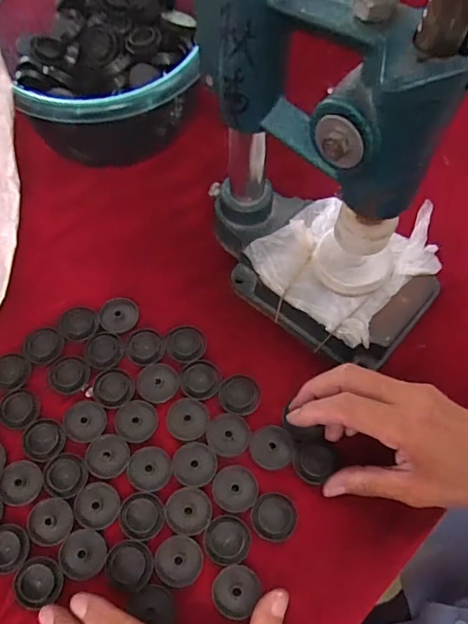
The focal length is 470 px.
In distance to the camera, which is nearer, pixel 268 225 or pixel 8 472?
pixel 8 472

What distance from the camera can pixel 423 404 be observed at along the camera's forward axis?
0.948 feet

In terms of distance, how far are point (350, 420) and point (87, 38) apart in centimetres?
42.2

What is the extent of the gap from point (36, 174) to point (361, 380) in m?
0.34

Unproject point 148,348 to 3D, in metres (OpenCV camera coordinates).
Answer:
(-0.071, 0.031, 0.379)

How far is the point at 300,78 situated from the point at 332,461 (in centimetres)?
25.4

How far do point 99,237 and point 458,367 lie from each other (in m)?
0.33

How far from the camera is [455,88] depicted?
9.09 inches

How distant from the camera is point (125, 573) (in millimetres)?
292

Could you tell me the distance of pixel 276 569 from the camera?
29.9cm

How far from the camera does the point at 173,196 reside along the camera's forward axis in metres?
0.45

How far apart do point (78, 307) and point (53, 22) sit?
30.0 centimetres

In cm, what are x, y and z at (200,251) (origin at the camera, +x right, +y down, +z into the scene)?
(-3.1, -5.2, 43.3)

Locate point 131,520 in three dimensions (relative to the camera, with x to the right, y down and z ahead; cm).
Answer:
(-7.4, 15.0, 31.2)

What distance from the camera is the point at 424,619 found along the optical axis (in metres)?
0.37

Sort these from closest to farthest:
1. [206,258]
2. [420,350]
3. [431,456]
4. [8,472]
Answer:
[431,456] < [8,472] < [420,350] < [206,258]

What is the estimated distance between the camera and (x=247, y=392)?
360 millimetres

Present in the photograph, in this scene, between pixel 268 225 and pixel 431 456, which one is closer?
pixel 431 456

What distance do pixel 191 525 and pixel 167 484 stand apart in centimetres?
3.4

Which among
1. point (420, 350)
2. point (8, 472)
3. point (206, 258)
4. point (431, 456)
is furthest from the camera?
point (206, 258)

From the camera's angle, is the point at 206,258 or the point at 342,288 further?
the point at 206,258

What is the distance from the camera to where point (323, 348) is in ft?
1.23

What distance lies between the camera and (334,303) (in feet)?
1.19
